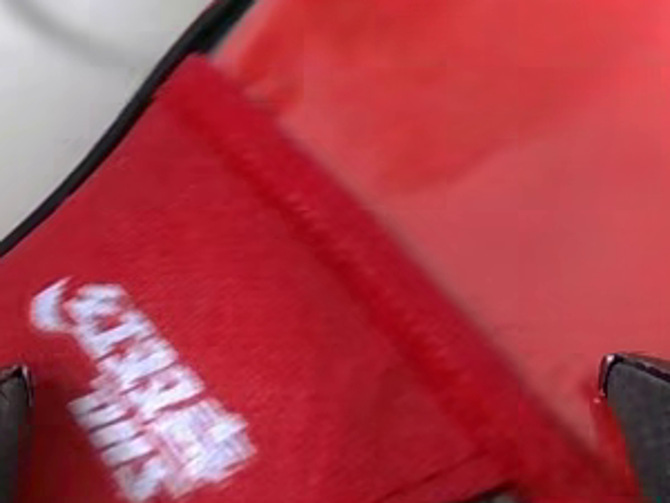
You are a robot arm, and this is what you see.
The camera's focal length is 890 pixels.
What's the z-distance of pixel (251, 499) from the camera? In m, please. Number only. 0.095
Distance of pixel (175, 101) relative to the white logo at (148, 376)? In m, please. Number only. 0.041
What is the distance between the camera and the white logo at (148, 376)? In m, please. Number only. 0.103
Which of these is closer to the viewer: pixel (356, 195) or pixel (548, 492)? pixel (548, 492)
